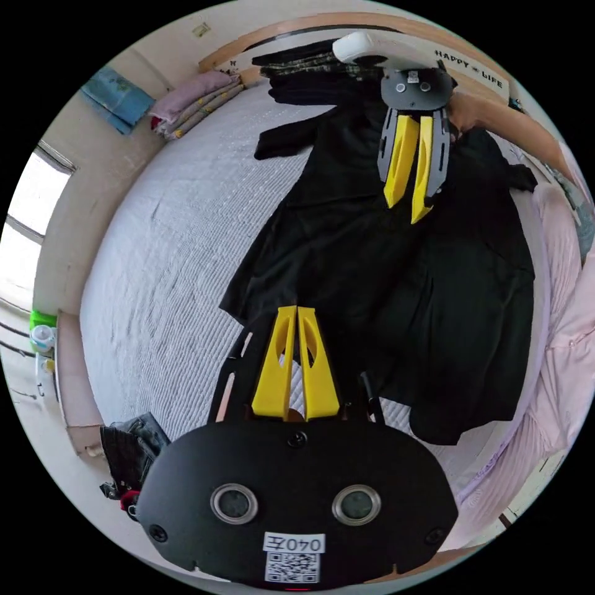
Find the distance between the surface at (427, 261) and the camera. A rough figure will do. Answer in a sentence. The surface at (427, 261) sits 0.18 meters from the camera.
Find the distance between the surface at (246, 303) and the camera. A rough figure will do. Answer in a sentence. The surface at (246, 303) sits 0.24 meters from the camera.
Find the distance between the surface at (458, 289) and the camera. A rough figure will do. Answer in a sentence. The surface at (458, 289) sits 0.16 meters from the camera.
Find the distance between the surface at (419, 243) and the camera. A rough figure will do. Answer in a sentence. The surface at (419, 243) sits 0.18 meters from the camera.
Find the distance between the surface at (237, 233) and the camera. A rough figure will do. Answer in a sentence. The surface at (237, 233) sits 0.29 meters from the camera.
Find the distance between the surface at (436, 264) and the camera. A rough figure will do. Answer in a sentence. The surface at (436, 264) sits 0.17 meters from the camera.
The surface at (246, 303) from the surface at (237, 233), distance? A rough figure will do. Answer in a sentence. Between the surface at (246, 303) and the surface at (237, 233), the distance is 0.14 meters.
